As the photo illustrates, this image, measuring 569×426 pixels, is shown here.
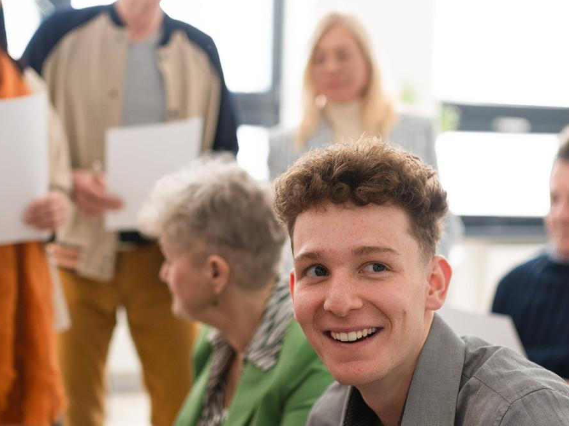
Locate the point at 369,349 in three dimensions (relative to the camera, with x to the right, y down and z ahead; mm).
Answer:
(104, 169, 1096)

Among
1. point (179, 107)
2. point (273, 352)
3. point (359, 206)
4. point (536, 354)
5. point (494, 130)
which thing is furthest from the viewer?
point (494, 130)

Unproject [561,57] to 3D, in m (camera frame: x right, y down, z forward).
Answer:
(1.76, -0.99, 5.74)

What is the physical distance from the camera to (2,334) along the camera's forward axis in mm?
2037

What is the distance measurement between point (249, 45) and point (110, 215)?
9.05ft

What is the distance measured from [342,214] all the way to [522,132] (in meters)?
4.82

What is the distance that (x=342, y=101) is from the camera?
288 centimetres

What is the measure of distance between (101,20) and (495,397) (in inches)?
73.8

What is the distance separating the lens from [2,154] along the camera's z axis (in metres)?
2.01

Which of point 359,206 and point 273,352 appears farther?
point 273,352

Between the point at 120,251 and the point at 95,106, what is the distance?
418 millimetres

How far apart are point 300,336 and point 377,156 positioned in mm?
549

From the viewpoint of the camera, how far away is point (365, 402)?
3.90 ft

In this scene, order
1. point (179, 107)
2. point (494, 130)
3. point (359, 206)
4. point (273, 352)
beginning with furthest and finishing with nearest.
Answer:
point (494, 130)
point (179, 107)
point (273, 352)
point (359, 206)

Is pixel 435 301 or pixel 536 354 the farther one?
pixel 536 354

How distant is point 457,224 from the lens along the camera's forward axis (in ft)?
10.8

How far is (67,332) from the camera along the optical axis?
258 cm

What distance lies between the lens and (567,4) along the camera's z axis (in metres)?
5.70

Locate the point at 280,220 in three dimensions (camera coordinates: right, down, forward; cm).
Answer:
(-1, 1, 120)

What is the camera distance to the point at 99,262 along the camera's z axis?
251cm

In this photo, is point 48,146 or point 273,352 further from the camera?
point 48,146

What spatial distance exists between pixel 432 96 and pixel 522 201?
93 centimetres

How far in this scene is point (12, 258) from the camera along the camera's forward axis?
208 centimetres
